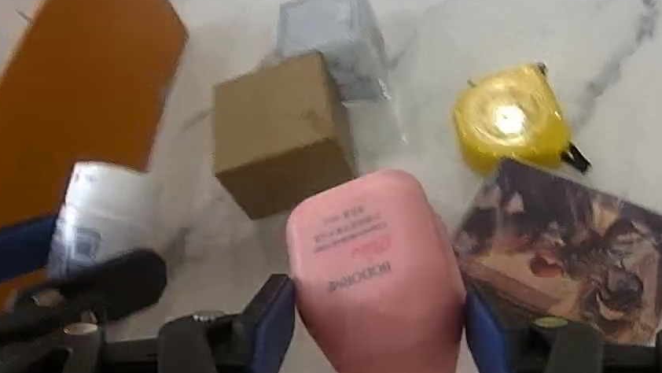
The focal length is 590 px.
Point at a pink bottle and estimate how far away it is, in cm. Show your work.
Pixel: (376, 252)
Endpoints: (308, 333), (464, 287)
Size in the image = √((464 - 308)² + (333 - 287)²) = 163 px
True size ≈ 3.8 cm
Distance = focal length · true size / size in the image = 590 · 3.8 / 163 = 13.8 cm
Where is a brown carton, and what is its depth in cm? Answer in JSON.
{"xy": [281, 134], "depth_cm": 25.1}
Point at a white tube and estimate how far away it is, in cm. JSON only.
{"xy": [104, 213], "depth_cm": 16.2}
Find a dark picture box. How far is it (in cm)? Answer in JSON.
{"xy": [572, 252], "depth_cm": 20.8}
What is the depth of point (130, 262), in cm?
15.1
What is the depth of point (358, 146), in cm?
29.5
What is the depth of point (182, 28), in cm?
38.5
